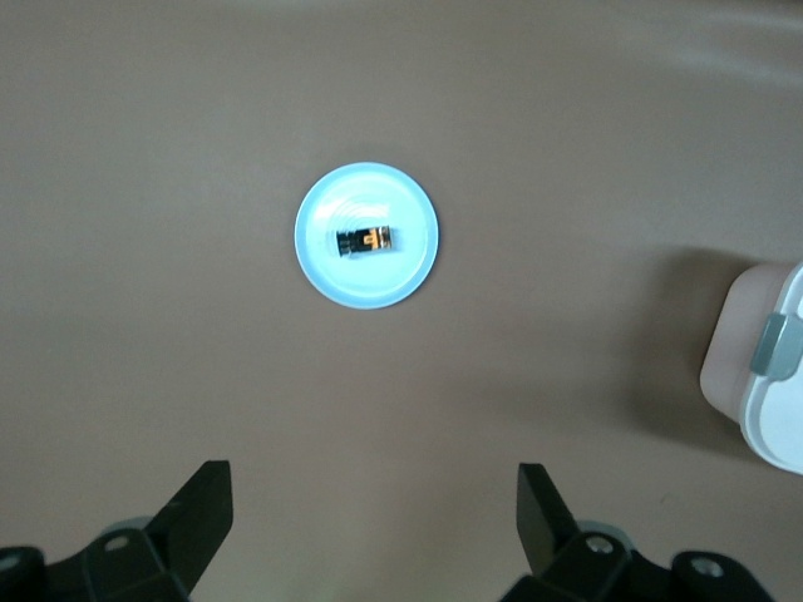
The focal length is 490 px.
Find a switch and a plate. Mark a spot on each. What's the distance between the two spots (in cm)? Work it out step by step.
Switch: pixel (365, 240), depth ~ 60.2 cm
Plate: pixel (329, 280), depth ~ 64.2 cm
Difference across the image ~ 7.0 cm
Depth difference = 64.2 - 60.2 = 4.0 cm
Straight-line distance = sqrt(difference across the image**2 + depth difference**2) = sqrt(7.0**2 + 4.0**2) = 8.1 cm
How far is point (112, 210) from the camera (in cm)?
65.9
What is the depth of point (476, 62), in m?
0.610
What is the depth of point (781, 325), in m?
0.475
